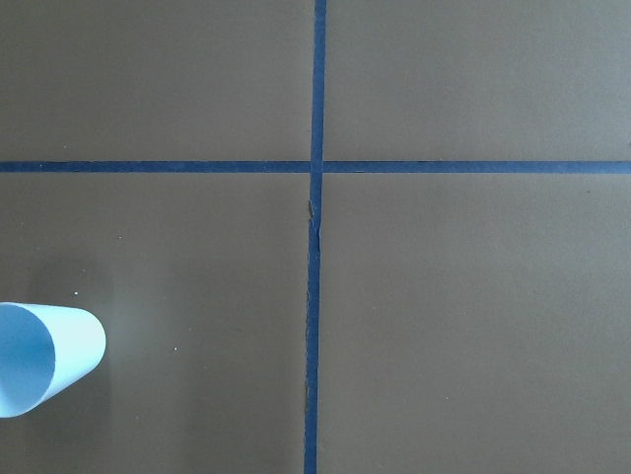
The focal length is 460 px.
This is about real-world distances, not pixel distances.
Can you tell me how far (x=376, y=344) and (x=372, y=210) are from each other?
110mm

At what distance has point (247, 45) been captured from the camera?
1.312 ft

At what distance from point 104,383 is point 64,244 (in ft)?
0.409

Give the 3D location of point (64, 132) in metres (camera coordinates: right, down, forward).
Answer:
(-0.224, -0.091, 0.405)

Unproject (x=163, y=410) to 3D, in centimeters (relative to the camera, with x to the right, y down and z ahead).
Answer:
(-12.8, 14.6, 38.1)

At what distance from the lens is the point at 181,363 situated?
383 millimetres

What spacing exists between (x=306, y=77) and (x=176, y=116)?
0.118 meters

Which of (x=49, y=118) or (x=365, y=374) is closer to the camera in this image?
(x=365, y=374)

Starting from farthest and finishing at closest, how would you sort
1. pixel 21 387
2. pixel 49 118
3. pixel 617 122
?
pixel 49 118
pixel 617 122
pixel 21 387

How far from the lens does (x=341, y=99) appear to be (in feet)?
1.283

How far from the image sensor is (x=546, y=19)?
38.5cm

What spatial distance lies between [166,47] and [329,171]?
184 mm

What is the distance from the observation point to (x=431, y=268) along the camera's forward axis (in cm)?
37.6

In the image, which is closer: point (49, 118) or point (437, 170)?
point (437, 170)

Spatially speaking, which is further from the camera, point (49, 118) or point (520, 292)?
point (49, 118)

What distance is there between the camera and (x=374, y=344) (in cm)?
37.4

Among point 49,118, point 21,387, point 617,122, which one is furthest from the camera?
point 49,118

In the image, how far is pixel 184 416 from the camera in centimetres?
38.0

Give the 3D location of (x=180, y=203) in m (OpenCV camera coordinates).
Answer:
(-0.117, -0.027, 0.393)

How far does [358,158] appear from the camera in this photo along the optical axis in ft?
1.268

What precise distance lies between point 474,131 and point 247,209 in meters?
0.202

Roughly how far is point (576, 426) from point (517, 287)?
0.117 meters

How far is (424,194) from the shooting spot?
0.381 metres
